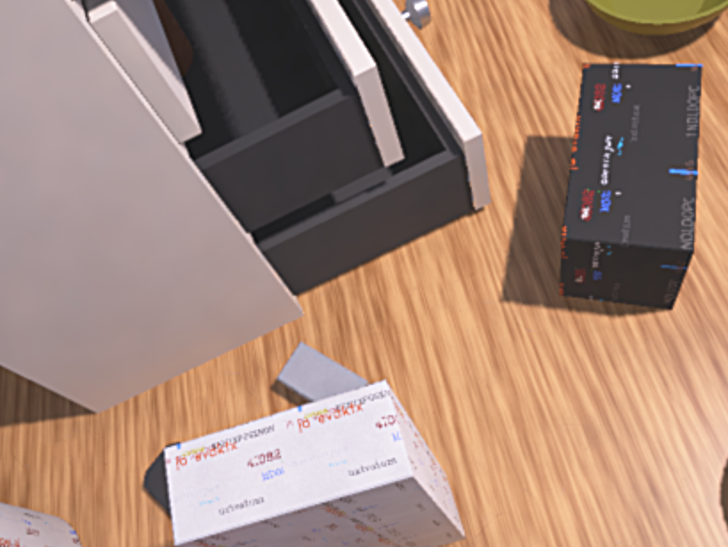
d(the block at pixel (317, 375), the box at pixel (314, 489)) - 0.208m
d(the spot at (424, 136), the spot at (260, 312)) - 0.169m
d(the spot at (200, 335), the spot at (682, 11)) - 0.423m
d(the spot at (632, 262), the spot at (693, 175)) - 0.057m
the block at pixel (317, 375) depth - 0.476m
